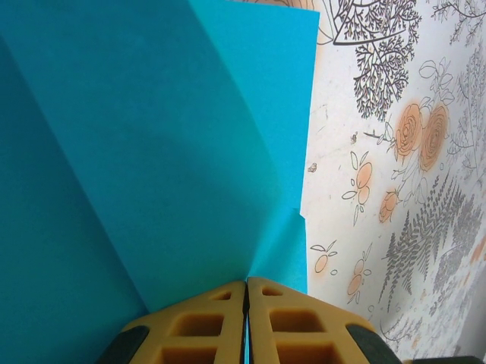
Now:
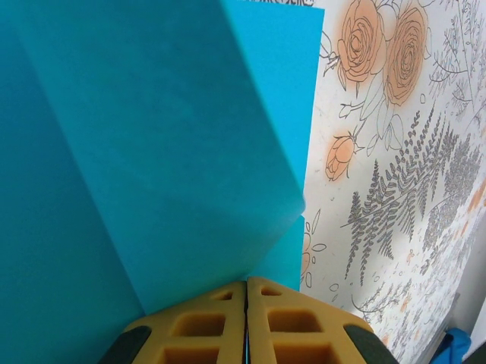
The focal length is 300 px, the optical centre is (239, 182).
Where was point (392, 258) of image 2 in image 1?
[410, 294]
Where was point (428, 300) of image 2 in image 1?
[434, 344]
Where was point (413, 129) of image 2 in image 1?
[433, 188]
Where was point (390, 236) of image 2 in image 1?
[411, 274]
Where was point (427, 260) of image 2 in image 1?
[435, 302]
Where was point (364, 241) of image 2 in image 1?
[394, 274]
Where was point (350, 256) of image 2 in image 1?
[384, 284]
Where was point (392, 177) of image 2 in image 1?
[417, 224]
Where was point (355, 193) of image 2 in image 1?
[393, 234]
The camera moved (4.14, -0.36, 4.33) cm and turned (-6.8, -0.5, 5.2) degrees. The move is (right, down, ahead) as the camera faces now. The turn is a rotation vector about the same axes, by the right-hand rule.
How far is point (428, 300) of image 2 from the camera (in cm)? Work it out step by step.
In image 1: (434, 344)
Lens distortion: small
Without the rotation = (434, 344) rotated by (6.8, 0.5, -5.2) degrees = (439, 284)
Parallax in y = 284 - 300 = -16 px
Pixels from centre = 284 - 182 = 102 px
Depth = (focal length * move down - pixels from centre * move ahead) / parallax = (300 * (-0.36) - 102 * 4.33) / (-16) = (-108 - 441.66) / (-16) = -549.66 / (-16) = 34.4 cm
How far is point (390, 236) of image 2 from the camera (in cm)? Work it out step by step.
In image 1: (411, 274)
Lens distortion: small
Without the rotation = (411, 274) rotated by (6.8, 0.5, -5.2) degrees = (416, 221)
Parallax in x = 416 - 390 = 26 px
Pixels from centre = 416 - 239 = 177 px
Depth = (focal length * move right - pixels from centre * move ahead) / parallax = (300 * 4.14 - 177 * 4.33) / 26 = (1242 - 766.41) / 26 = 475.59 / 26 = 18.3 cm
